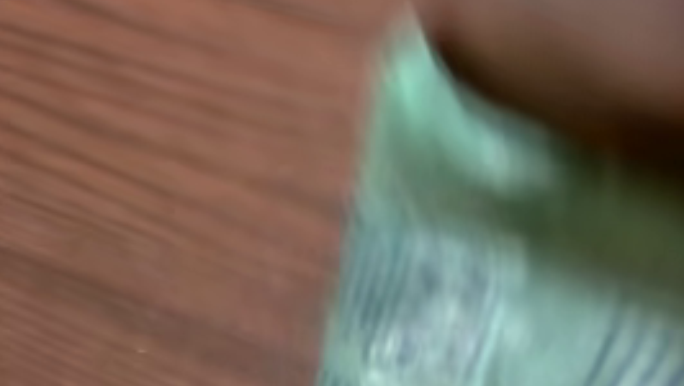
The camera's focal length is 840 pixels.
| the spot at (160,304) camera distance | 16.8 cm |
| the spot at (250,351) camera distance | 16.2 cm |
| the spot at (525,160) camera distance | 11.5 cm |
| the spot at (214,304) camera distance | 16.1 cm |
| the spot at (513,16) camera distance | 11.8 cm |
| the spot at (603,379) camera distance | 10.8 cm |
